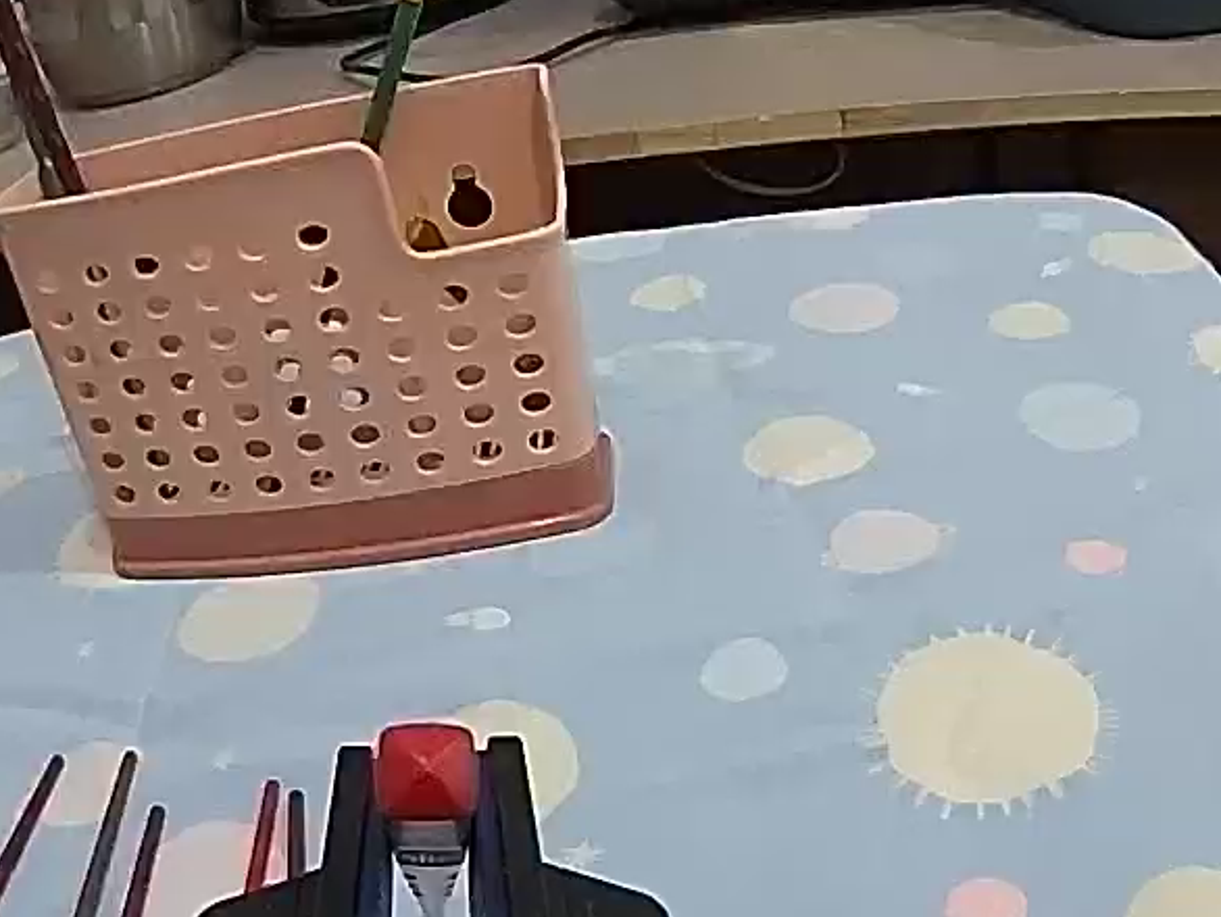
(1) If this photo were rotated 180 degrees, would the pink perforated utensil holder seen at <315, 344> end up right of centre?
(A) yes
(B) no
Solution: A
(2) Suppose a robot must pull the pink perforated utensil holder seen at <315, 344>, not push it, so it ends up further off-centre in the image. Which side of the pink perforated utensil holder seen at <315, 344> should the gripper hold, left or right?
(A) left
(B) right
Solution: A
